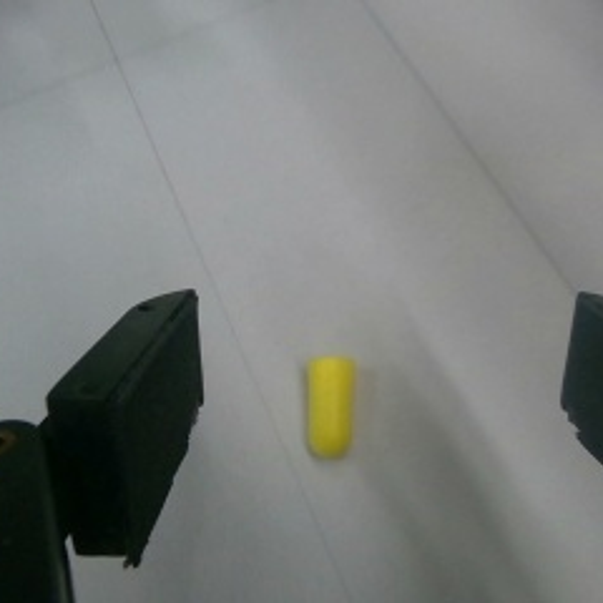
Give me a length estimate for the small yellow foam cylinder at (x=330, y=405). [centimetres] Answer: Around 2.4 centimetres
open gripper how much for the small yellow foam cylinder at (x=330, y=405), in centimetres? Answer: Around 1.0 centimetres
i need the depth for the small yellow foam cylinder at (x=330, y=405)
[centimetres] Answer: Around 13.7 centimetres
